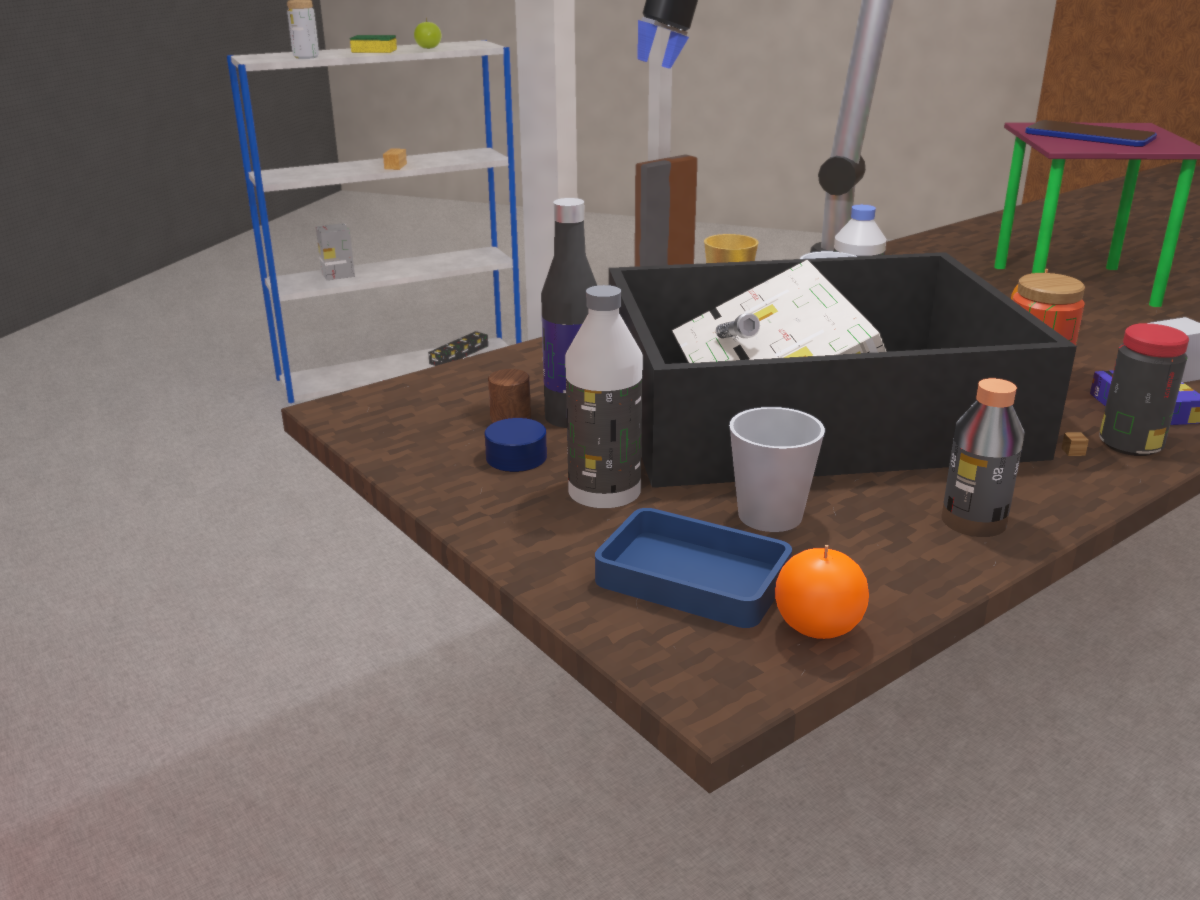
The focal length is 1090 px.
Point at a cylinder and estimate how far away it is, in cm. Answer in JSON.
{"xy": [515, 444], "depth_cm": 104.7}
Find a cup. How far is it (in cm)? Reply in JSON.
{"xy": [774, 469], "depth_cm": 92.1}
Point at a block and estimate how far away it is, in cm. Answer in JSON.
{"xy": [1074, 444], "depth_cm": 107.8}
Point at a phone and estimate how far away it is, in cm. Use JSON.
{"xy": [1091, 133], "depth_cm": 143.1}
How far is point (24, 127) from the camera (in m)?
3.274
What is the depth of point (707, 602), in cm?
84.0
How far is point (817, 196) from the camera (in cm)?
420.9
